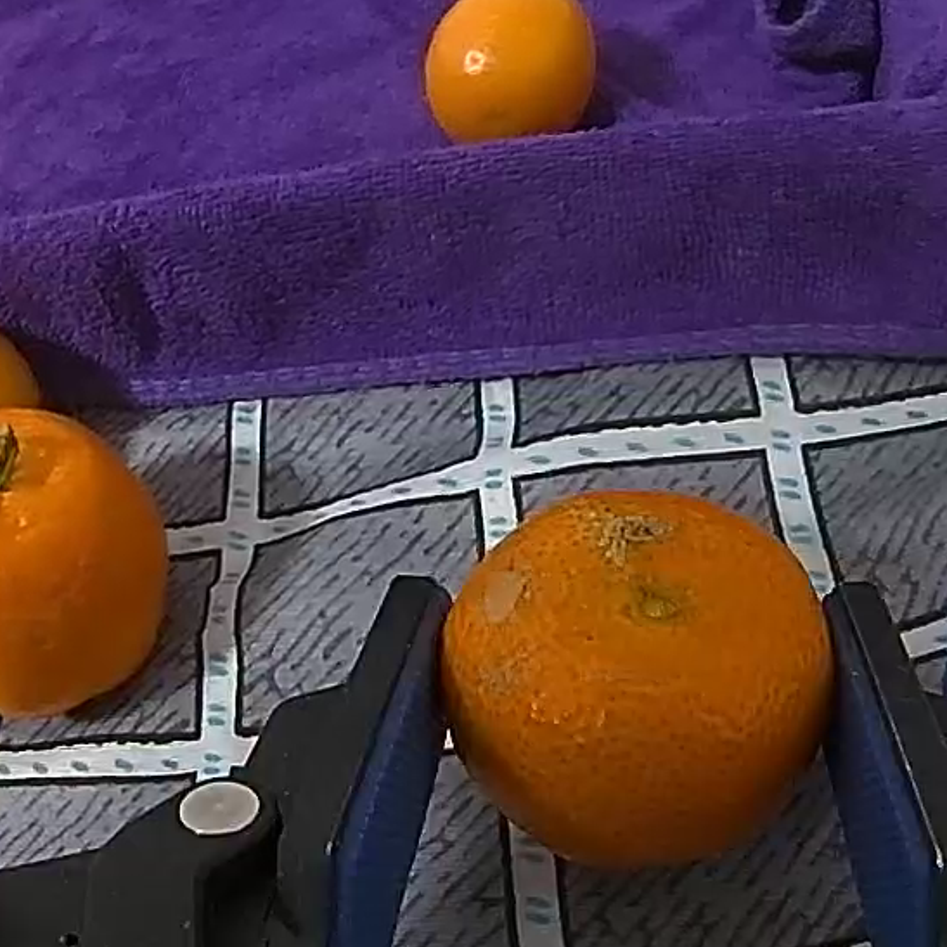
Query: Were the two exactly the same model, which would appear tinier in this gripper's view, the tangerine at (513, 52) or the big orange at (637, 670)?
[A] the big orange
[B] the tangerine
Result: [B]
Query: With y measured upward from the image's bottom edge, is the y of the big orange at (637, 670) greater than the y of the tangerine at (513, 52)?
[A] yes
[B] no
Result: [B]
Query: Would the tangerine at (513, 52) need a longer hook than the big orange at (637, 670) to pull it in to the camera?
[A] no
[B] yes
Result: [B]
